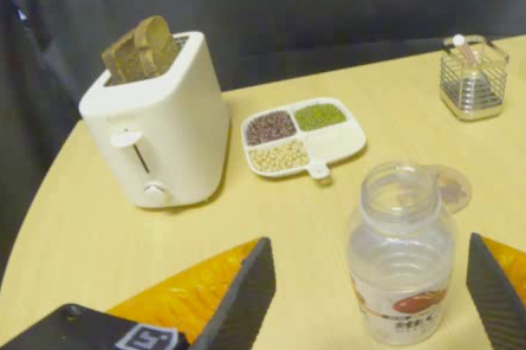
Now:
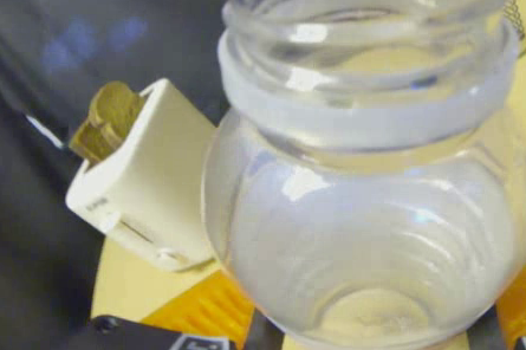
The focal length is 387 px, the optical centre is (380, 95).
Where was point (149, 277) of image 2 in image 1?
[107, 212]
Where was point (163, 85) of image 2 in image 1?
[199, 37]
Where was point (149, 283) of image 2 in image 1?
[98, 214]
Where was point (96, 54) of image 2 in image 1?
out of view
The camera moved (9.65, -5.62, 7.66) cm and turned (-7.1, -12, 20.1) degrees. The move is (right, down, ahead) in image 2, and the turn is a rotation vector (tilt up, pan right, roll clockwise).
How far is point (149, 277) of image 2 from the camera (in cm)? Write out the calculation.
In image 1: (107, 212)
Lens distortion: too large to triangulate
Depth by eye: about 37.9 cm
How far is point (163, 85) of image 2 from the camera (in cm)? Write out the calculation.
In image 1: (199, 37)
Lens distortion: too large to triangulate
Depth by eye: about 39.2 cm
